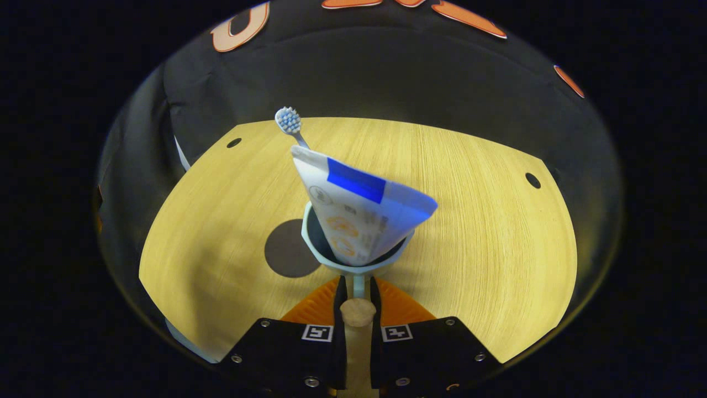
The camera is separated from the wooden knob at column 358, row 311 by 3.5 inches.
The camera sees the dark round coaster at column 284, row 256 at a depth of 8.2 inches.
From the lens, the wooden table at column 469, row 221 is about 8.4 inches away.
